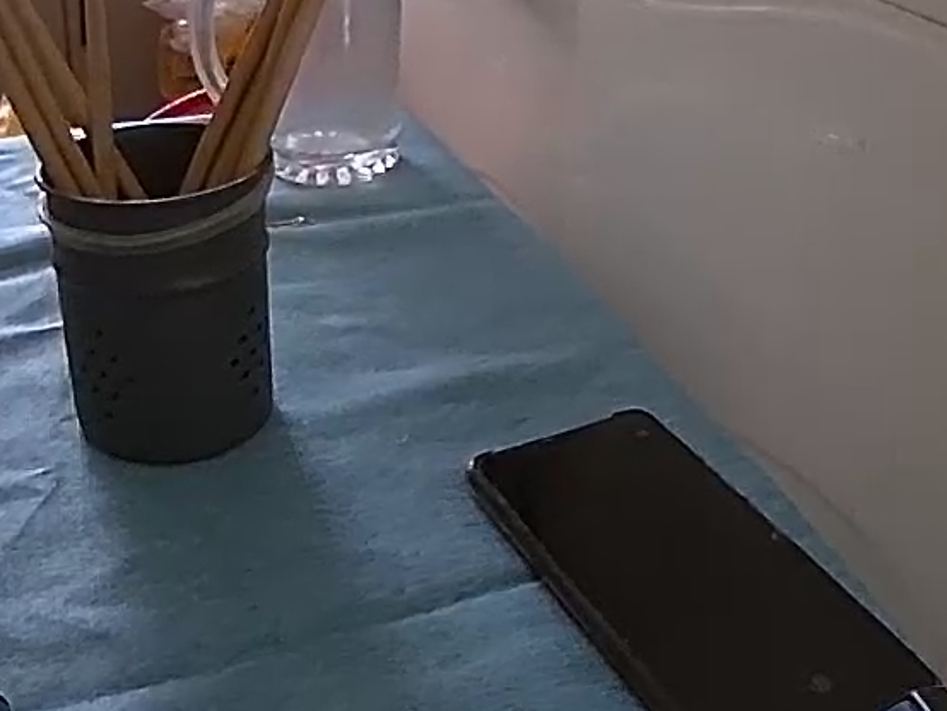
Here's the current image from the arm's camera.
Which image direction, left or right, takes a centred tool toward the black phone?
Right.
Suppose a fan blew on the black phone from the side that faces away from the centre of the picture. Which way would it get pushed, right or left?
Left.
